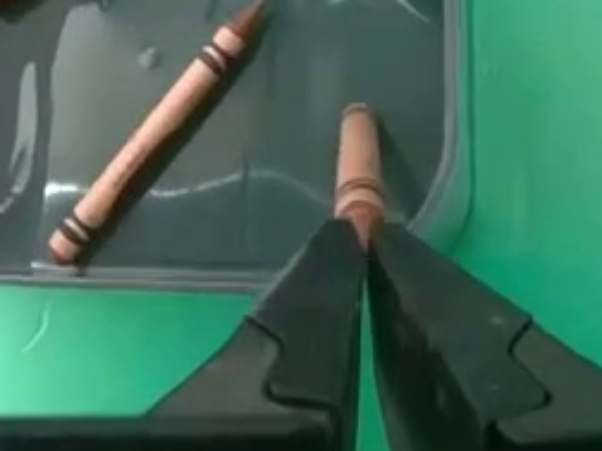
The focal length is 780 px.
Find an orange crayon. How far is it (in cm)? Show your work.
Location: (75, 235)
Edges: (52, 260), (262, 3)
Size in pixels = √((262 − 52)² + (260 − 3)²) = 332 px
Actual size ≈ 9.1 cm
Distance = focal length × actual size ÷ size in pixels = 780 × 9.1 ÷ 332 = 21.4 cm
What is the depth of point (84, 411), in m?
0.21
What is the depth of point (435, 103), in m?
0.20
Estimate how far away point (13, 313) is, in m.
0.22
